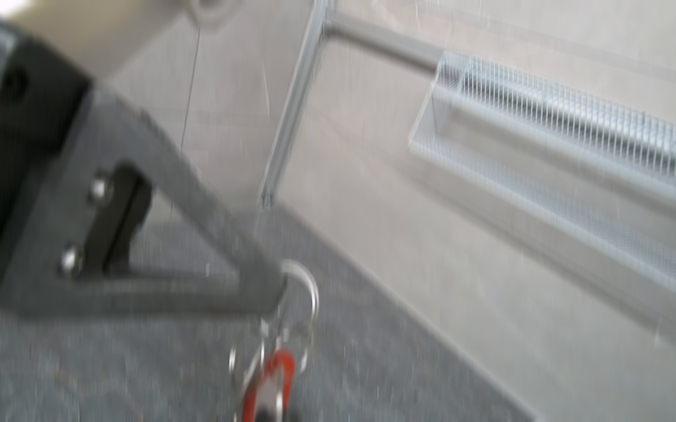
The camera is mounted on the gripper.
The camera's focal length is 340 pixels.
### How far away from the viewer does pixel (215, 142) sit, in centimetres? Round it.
74 cm

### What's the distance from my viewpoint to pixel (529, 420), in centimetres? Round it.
61 cm

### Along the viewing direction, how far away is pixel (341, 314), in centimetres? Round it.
62 cm

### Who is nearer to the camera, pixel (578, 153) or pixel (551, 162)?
pixel (578, 153)

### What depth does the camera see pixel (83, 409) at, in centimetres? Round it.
31 cm

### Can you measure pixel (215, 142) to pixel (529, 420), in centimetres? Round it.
77 cm

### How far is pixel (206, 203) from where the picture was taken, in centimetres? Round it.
10 cm

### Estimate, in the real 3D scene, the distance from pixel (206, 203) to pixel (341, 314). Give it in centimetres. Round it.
55 cm

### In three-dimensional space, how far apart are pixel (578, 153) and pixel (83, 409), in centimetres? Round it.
64 cm

